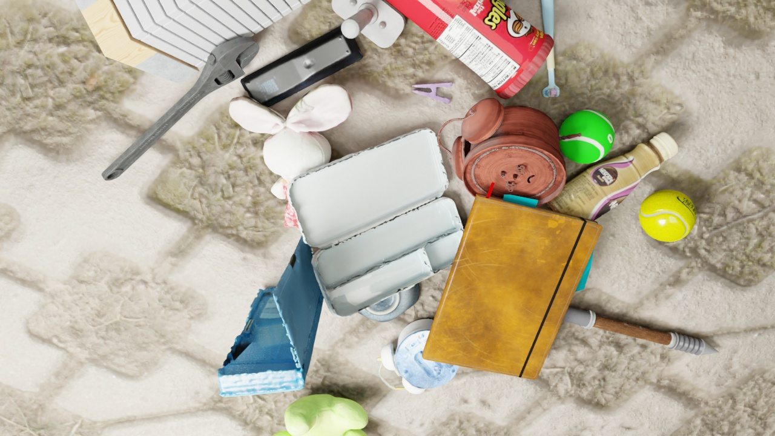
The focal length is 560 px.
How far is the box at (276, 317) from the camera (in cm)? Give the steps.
Opposite edges: (305, 243), (226, 397)
Actual size ≈ 20.3 cm
Size in pixels = √((305 - 226)² + (397 - 243)²) = 173 px
Depth = focal length · actual size / size in pixels = 560 · 20.3 / 173 = 65.7 cm
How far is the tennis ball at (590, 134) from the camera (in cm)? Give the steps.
Opposite edges: (559, 136), (614, 136)
Actual size ≈ 6.8 cm
Size in pixels = 614 - 559 = 55 px
Depth = focal length · actual size / size in pixels = 560 · 6.8 / 55 = 69.2 cm
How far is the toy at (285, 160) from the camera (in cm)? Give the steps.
Opposite edges: (296, 102), (296, 225)
Actual size ≈ 15.1 cm
Size in pixels = 225 - 102 = 123 px
Depth = focal length · actual size / size in pixels = 560 · 15.1 / 123 = 68.7 cm
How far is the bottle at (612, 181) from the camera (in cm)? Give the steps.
Opposite edges: (562, 213), (671, 136)
Actual size ≈ 16.8 cm
Size in pixels = √((671 - 562)² + (213 - 136)²) = 133 px
Depth = focal length · actual size / size in pixels = 560 · 16.8 / 133 = 70.7 cm
